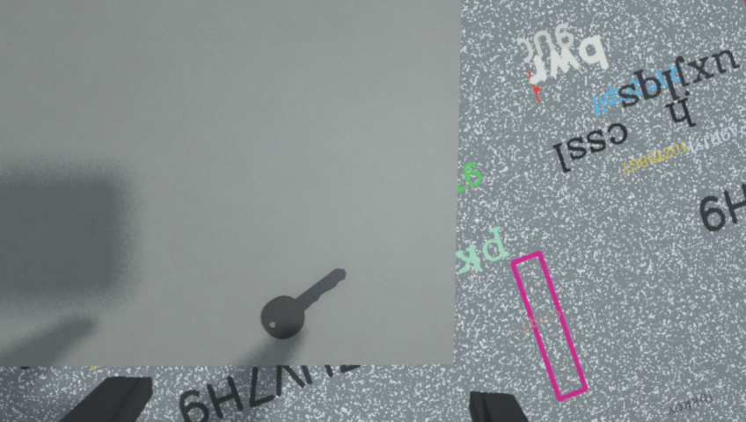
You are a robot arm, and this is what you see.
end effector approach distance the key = 192 mm
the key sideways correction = 30 mm to the left
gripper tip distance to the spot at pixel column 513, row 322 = 238 mm
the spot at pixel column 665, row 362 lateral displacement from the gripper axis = 185 mm to the right
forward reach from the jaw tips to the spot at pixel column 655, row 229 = 223 mm
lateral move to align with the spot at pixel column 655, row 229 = 178 mm to the right
